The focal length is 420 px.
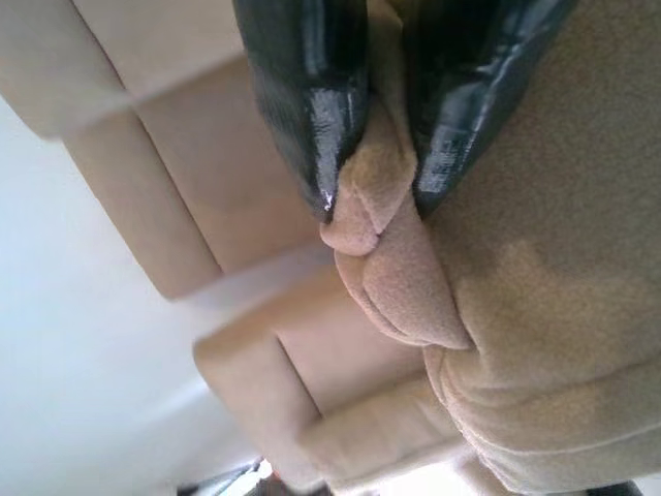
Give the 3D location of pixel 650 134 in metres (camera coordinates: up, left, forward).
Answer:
(0.022, -0.066, 0.085)

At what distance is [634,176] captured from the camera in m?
0.089

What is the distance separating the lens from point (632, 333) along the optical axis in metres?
0.100

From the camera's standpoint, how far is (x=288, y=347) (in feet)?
2.785

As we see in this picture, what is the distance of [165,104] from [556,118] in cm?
88.7

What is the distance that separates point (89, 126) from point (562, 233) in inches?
37.96

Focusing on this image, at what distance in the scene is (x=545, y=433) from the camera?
11.2 cm

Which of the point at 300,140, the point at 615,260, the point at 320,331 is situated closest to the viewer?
the point at 300,140

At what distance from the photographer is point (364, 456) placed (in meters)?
0.876

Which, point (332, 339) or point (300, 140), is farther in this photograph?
point (332, 339)

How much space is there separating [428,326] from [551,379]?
3.4 cm

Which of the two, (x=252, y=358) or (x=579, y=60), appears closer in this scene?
(x=579, y=60)

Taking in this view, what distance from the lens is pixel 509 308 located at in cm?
9.8

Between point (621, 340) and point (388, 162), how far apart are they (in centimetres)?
7.8

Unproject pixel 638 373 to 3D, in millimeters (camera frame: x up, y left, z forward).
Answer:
(-33, -79, 106)

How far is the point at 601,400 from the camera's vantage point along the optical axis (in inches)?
4.29

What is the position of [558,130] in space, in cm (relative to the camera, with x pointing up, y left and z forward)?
(2.3, -4.8, 8.7)

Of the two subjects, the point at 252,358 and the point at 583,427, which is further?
the point at 252,358

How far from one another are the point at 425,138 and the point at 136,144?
0.937 meters

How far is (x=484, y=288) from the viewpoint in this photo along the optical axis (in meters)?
0.100

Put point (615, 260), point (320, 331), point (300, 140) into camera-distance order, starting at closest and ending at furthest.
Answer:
point (300, 140) < point (615, 260) < point (320, 331)

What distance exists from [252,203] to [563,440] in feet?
3.059

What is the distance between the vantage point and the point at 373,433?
34.66 inches
